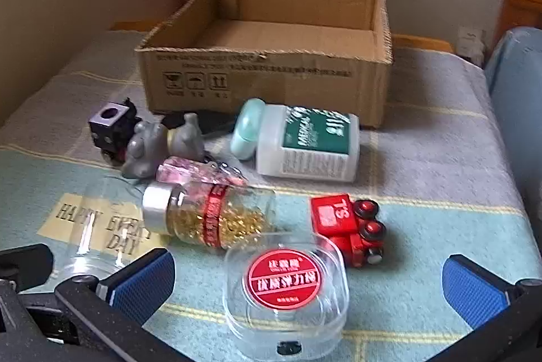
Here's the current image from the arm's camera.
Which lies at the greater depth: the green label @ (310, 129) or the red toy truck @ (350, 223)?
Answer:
the green label
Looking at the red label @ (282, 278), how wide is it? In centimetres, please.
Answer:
4.4 cm
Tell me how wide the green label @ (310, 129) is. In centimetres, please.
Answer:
5.4 cm
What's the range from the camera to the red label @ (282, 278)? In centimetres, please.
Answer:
24.0 cm
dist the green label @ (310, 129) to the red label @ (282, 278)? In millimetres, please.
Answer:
148 mm
